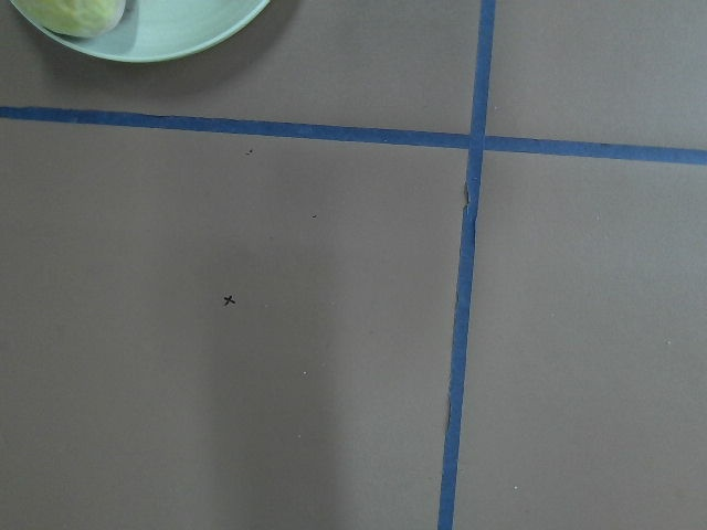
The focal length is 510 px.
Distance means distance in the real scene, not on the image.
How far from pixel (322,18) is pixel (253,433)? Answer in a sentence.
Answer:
It comes to 30.0 cm.
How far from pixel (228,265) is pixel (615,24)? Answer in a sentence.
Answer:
It comes to 32.0 cm.
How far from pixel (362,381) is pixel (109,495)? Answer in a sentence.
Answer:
It comes to 20.4 cm.
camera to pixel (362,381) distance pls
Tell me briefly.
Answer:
36.5 cm.
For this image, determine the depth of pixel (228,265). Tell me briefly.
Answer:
Depth: 36.7 cm.
